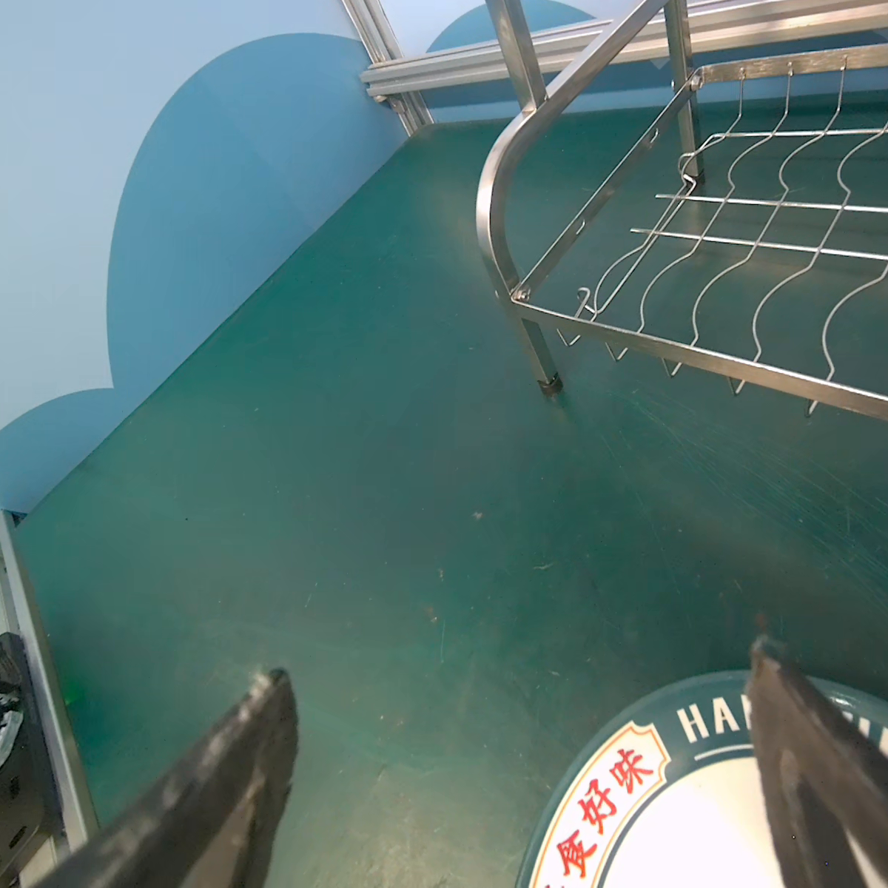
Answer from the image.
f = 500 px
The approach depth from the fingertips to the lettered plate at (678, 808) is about 5.5cm.
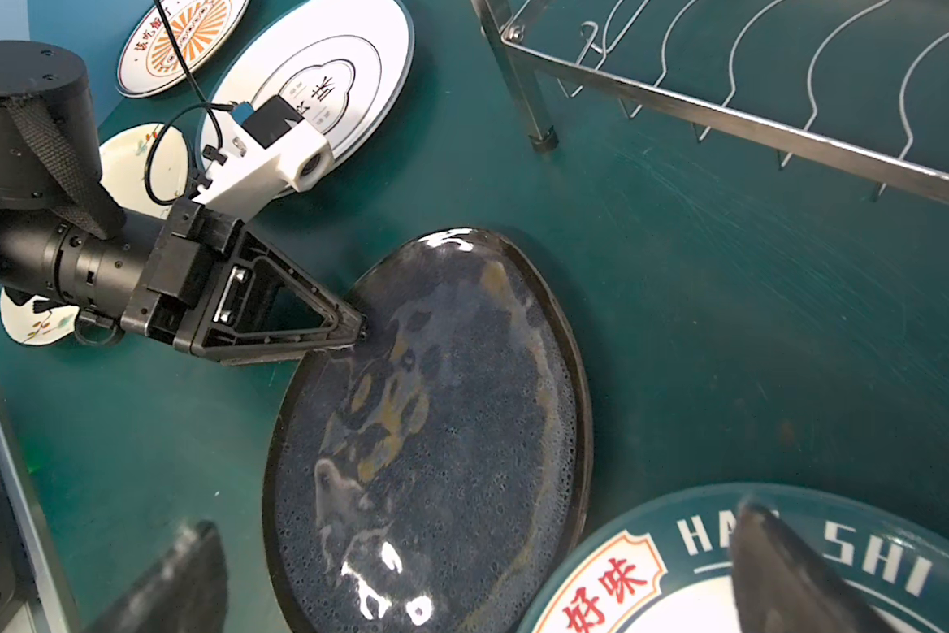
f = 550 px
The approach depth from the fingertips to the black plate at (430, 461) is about 13.5cm.
